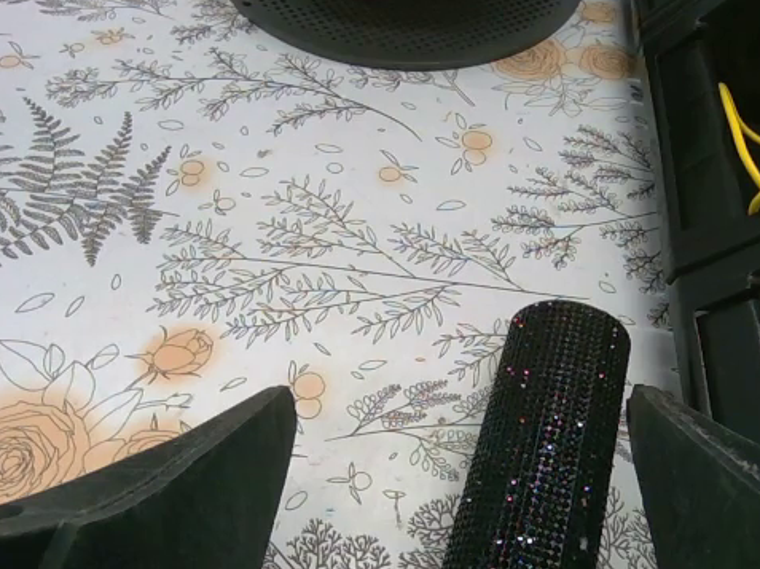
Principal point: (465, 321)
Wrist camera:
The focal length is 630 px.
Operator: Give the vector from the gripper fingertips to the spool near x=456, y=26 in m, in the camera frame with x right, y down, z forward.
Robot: [-0.003, -0.163, 0.155]
